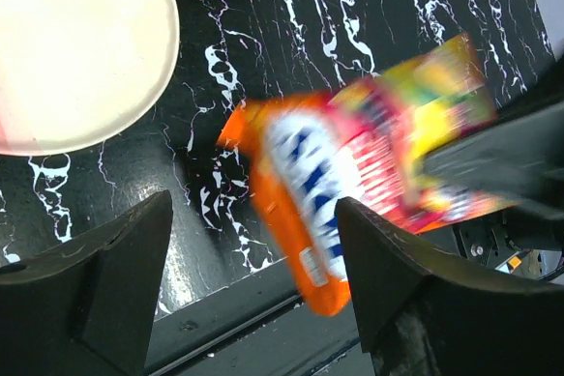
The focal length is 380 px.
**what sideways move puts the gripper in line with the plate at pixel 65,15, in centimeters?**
left 14.7

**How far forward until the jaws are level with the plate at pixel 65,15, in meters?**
0.178

